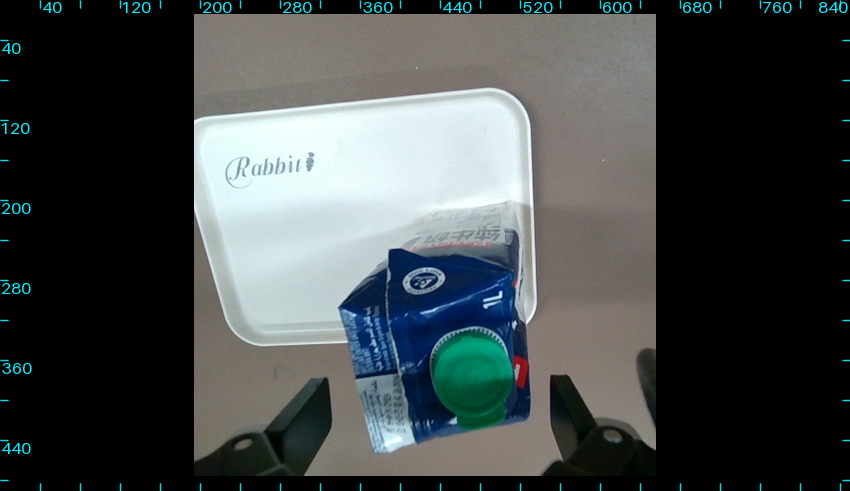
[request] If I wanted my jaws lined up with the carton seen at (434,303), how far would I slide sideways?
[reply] left: 0.1 centimeters
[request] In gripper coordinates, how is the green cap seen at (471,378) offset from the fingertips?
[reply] right: 1.3 centimeters, up: 1.5 centimeters, back: 2.7 centimeters
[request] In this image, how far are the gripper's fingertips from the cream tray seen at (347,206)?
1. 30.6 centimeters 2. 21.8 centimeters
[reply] 2
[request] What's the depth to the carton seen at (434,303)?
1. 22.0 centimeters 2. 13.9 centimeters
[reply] 2
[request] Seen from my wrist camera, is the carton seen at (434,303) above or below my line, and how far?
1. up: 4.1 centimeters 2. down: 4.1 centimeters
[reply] 1
